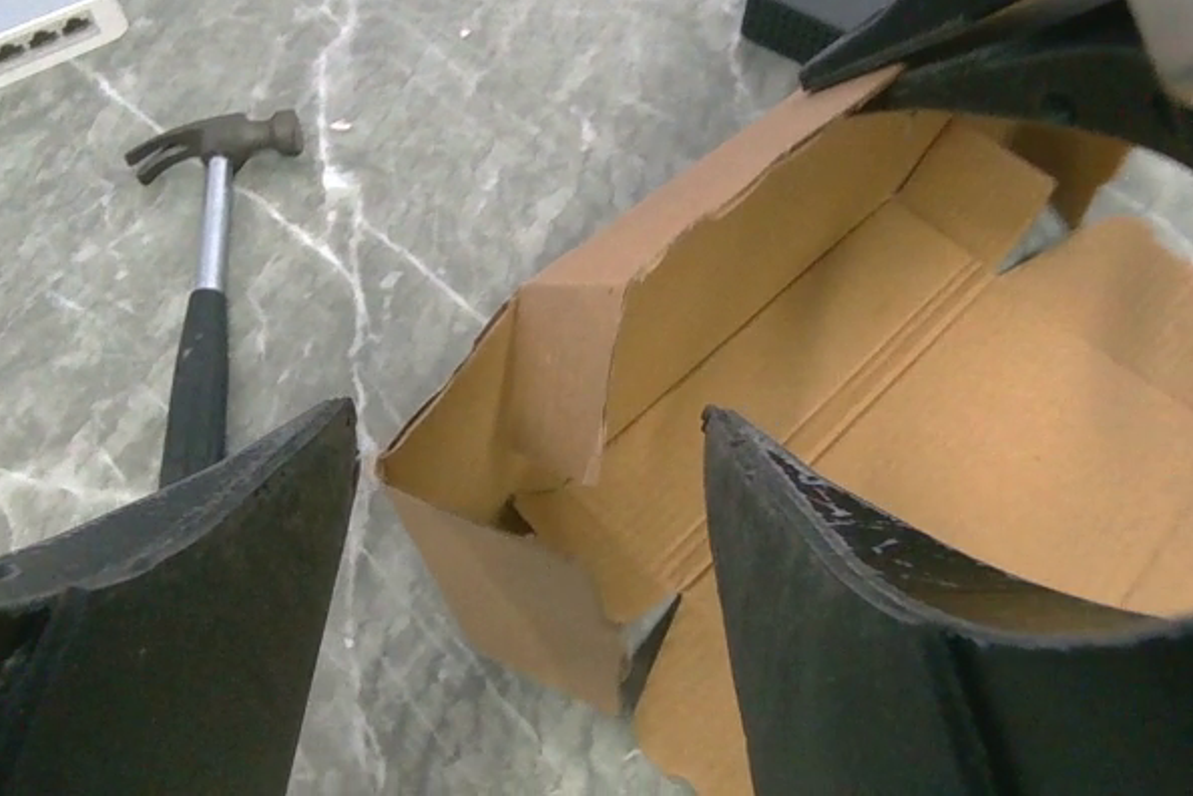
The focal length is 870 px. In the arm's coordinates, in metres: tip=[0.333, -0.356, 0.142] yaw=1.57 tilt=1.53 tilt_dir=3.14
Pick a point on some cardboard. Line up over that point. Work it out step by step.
Cardboard: pixel (1013, 403)
Going straight down, the gripper lands at: (548, 637)
Error right in the picture ≈ 0.152 m
Error up in the picture ≈ 0.074 m
Picture right, in the arm's axes = (cos(yaw), sin(yaw)) = (cos(1.57), sin(1.57)) = (0.001, 1.000)
Picture up, in the arm's axes = (-sin(yaw), cos(yaw)) = (-1.000, 0.001)
Move = error right · picture right + error up · picture up = 0.152 · (0.001, 1.000) + 0.074 · (-1.000, 0.001) = (-0.074, 0.152) m
Goal = tip + move = (0.333, -0.356) + (-0.074, 0.152) = (0.259, -0.204) m
Length of the move = √((-0.074)² + 0.152²) = 0.169 m
Already lined up (within 0.02 m)? 0.169 ≥ 0.02, so no
